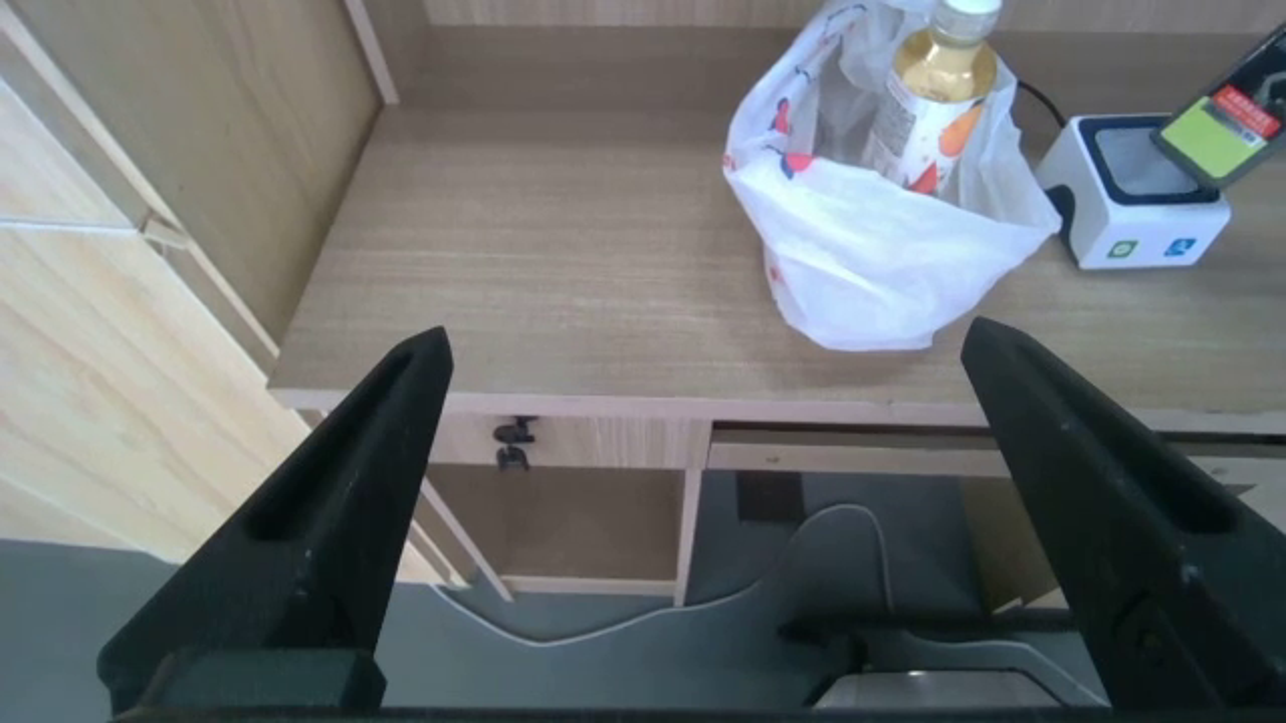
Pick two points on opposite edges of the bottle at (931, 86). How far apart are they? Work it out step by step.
Actual size ~ 6.3 cm
Edges: (891, 73), (981, 103)
Apparent size = sqrt((981 - 891)**2 + (103 - 73)**2) = 95 px
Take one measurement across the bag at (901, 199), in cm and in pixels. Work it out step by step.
Actual size ~ 22.7 cm
Edges: (772, 70), (990, 287)
Apparent size = sqrt((990 - 772)**2 + (287 - 70)**2) = 308 px
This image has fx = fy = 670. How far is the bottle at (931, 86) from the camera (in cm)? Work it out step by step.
Depth = focal length * actual size / apparent size = 670 * 6.3 / 95 = 44.4 cm
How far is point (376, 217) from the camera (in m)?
0.560
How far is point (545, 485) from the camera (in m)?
1.058
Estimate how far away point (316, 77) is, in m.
0.550
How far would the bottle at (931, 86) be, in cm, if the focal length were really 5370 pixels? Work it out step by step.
Depth = focal length * actual size / apparent size = 5370 * 6.3 / 95 = 356.1 cm
